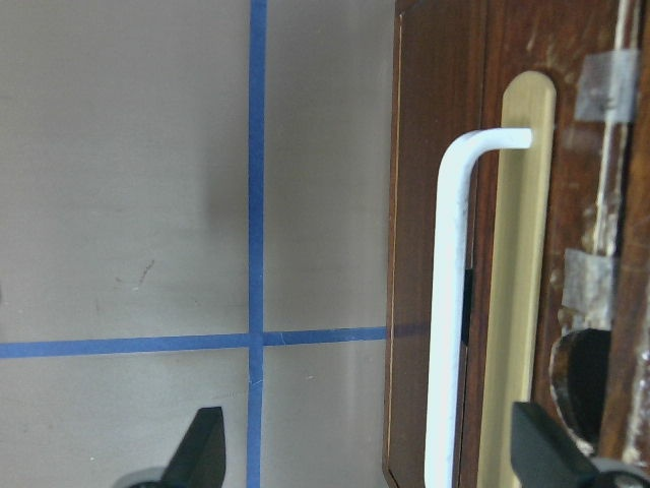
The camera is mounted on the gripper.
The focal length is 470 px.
Report the point-to-point distance between pixel (401, 83) and the white handle at (452, 305).
Answer: 17.6 cm
So how far away from us is the white handle at (452, 305) in this picture?
Answer: 17.8 cm
What's the straight distance from pixel (588, 259) over to pixel (201, 346)?
Answer: 24.8 cm
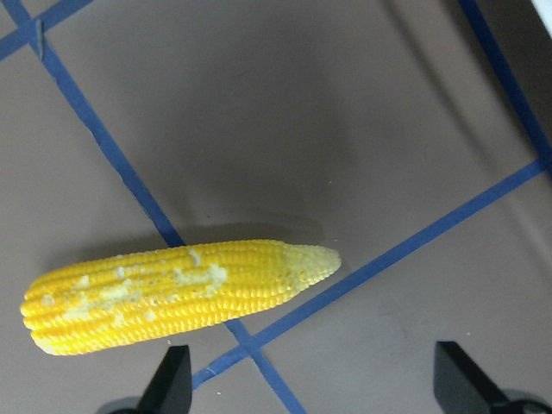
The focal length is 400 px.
Report the point-to-point distance between the corn at (173, 289) and pixel (213, 152).
Answer: 8.9 cm
So how far away from us is pixel (368, 244) in this picture?
Answer: 27.0 cm
What's the straight distance from pixel (221, 117) over to pixel (368, 244)?
Answer: 12.8 cm
